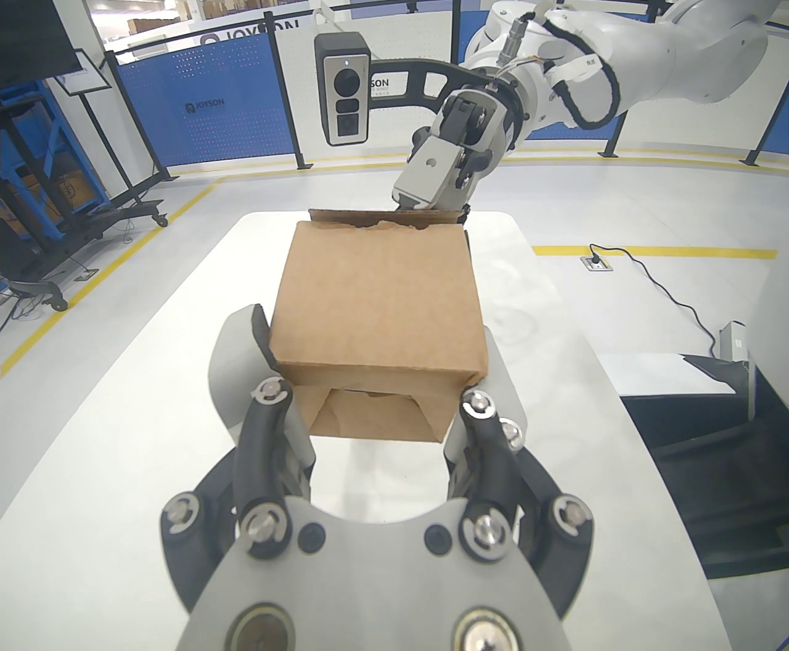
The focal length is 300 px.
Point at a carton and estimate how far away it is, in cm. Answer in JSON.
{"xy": [376, 298], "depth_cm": 11.5}
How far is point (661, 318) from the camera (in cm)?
117.2
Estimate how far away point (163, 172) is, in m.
2.950
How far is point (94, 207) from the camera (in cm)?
226.6
